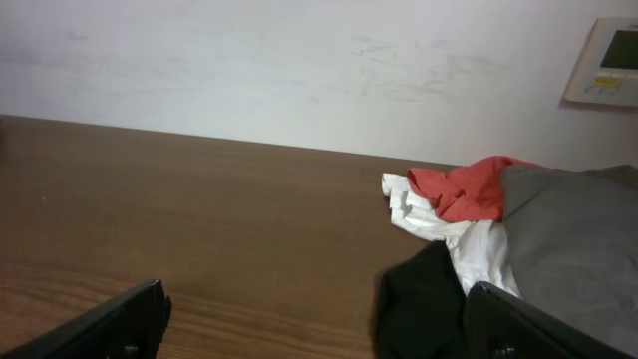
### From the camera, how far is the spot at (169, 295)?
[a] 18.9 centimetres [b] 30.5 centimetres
b

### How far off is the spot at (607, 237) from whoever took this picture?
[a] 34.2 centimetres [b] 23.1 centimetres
a

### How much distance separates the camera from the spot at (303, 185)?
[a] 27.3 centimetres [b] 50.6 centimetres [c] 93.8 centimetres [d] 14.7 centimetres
b

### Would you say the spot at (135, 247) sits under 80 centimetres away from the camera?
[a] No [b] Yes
b

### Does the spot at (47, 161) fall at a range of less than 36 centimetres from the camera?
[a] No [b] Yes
a

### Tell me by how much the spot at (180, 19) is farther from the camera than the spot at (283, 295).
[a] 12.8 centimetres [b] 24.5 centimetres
b

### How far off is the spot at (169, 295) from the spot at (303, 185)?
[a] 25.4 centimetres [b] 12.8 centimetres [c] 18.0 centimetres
a

